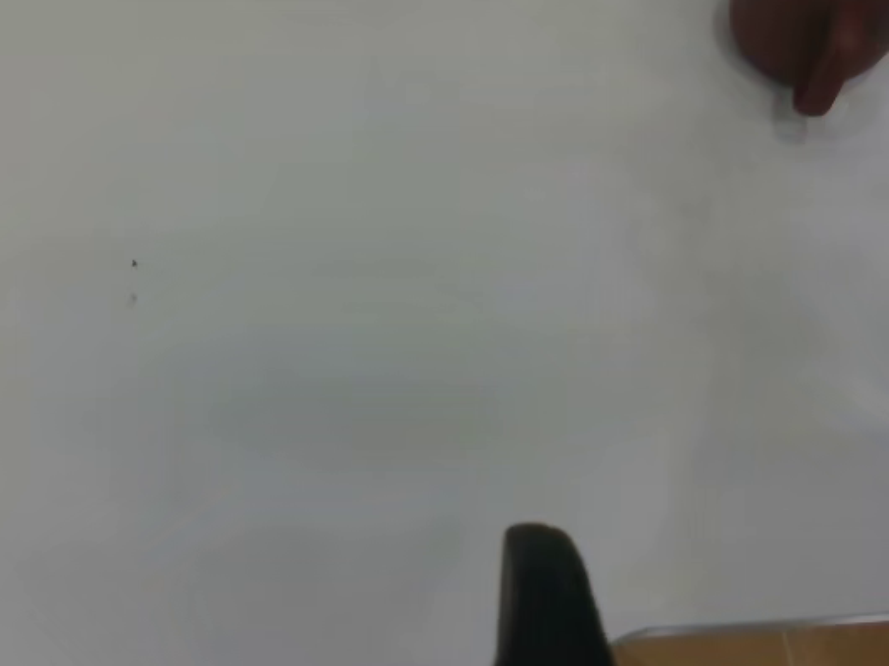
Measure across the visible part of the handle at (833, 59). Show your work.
Real span ≈ 6.2 cm
Edge pixels: (807, 114), (860, 5)
Apparent span = √((860 − 807)² + (114 − 5)²) = 121 px
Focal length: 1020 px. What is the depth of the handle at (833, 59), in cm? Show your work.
Distance from the camera = focal length × real span ÷ apparent span = 1020 × 6.2 ÷ 121 = 52.3 cm
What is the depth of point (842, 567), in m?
0.48
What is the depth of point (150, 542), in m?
0.50
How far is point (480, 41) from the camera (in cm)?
61.5
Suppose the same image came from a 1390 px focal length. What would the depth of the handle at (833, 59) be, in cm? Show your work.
Distance from the camera = focal length × real span ÷ apparent span = 1390 × 6.2 ÷ 121 = 71.2 cm
